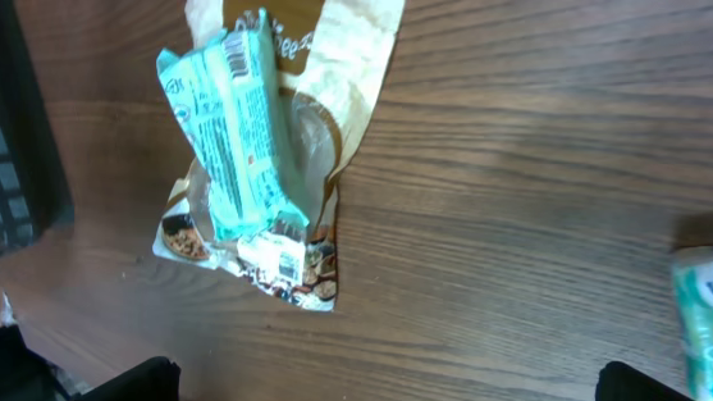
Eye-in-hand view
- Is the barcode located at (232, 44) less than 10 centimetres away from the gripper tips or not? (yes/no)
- no
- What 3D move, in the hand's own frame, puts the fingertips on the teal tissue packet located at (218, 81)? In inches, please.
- It's 4.2 inches to the left, 1.9 inches up and 7.2 inches forward in the gripper's frame.
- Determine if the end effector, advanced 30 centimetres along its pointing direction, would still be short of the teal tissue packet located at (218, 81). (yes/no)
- no
